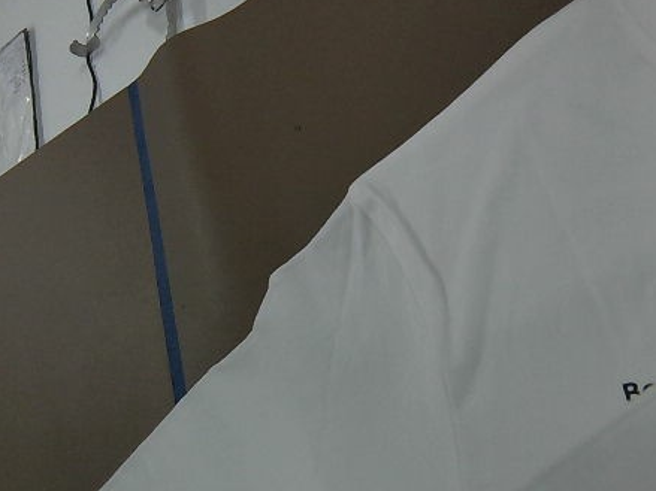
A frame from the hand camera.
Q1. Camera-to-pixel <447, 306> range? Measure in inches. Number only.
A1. 13.5

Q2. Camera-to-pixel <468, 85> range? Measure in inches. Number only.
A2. 14.6

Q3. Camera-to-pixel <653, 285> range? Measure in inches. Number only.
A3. 11.7

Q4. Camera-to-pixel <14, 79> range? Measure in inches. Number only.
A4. 31.7

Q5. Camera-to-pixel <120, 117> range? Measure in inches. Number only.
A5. 20.4

